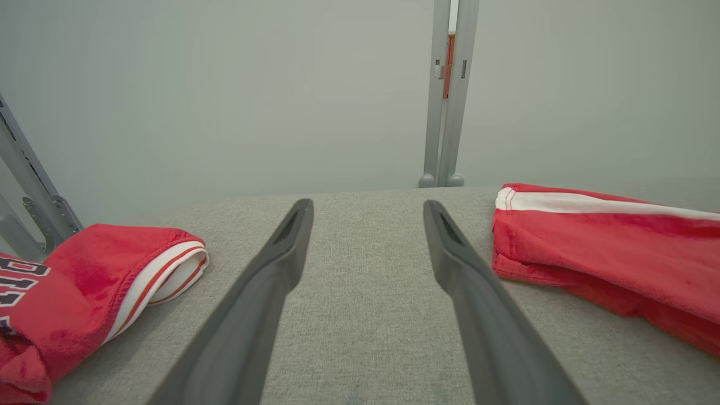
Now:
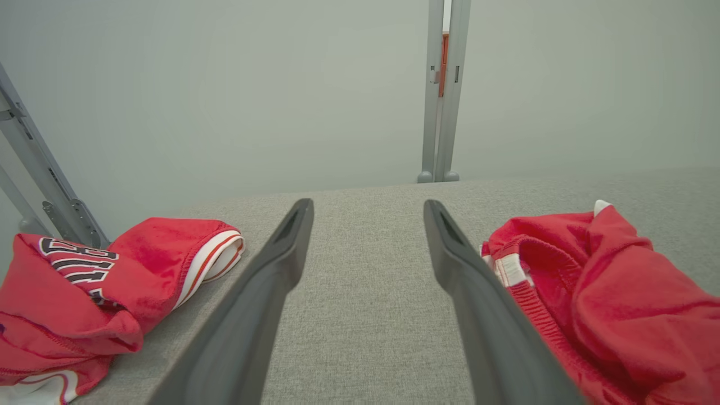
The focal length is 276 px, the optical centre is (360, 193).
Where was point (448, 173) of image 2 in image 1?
[451, 177]
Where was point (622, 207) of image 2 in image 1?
hidden
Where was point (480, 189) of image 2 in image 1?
[489, 197]
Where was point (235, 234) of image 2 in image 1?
[196, 246]
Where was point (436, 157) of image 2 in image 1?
[439, 160]
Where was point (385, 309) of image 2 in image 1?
[371, 351]
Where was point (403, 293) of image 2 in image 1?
[395, 330]
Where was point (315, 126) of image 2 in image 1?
[309, 123]
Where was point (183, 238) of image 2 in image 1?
[128, 250]
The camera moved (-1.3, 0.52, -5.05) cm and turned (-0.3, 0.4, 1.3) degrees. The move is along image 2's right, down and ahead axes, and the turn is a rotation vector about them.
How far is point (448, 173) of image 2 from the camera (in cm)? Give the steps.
In image 1: (451, 177)
Lens distortion: small
Corrected for the turn = (451, 177) rotated by (0.3, -0.4, -1.3) degrees = (448, 174)
Shift in y = 174 - 173 = 1 px, too small to triangulate
Depth ≈ 73.2 cm
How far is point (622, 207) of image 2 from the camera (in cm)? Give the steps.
In image 1: hidden, so can't triangulate
Depth ≈ 33.3 cm
